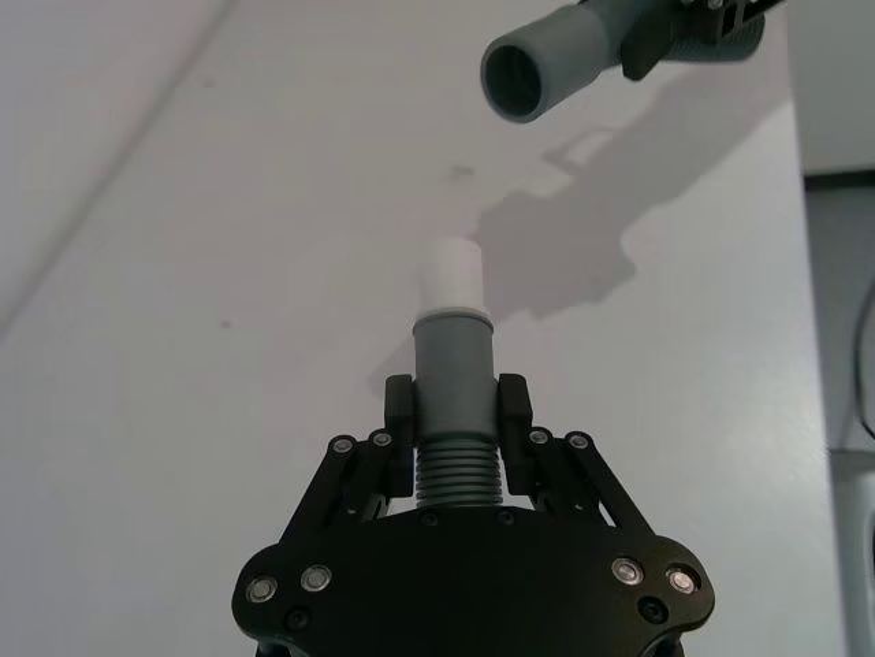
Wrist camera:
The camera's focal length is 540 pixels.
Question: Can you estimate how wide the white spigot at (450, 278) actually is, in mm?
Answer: 20 mm

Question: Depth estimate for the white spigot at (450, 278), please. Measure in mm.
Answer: 176 mm

